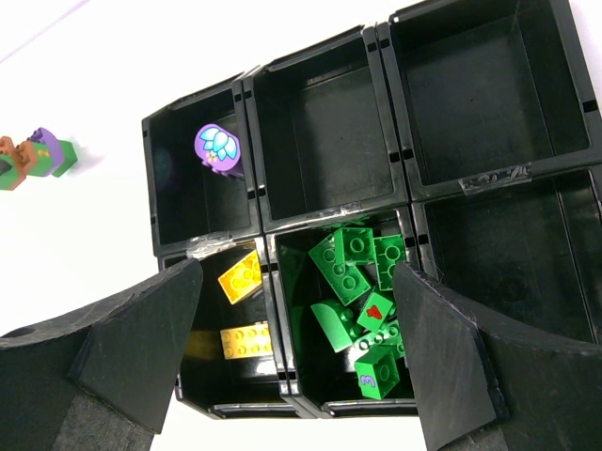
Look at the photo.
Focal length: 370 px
In this image, is the black tray at (323,127) narrower than 50 mm?
(A) Yes
(B) No
B
Estimate how far from the lens the purple curved brick at (42,136) is.
(A) 264 mm
(B) 144 mm
(C) 79 mm
(D) 483 mm
D
What's the as-the-crow-flies distance from the black tray at (323,127) to the purple curved brick at (42,136)?
(A) 1480 mm
(B) 195 mm
(C) 384 mm
(D) 754 mm
C
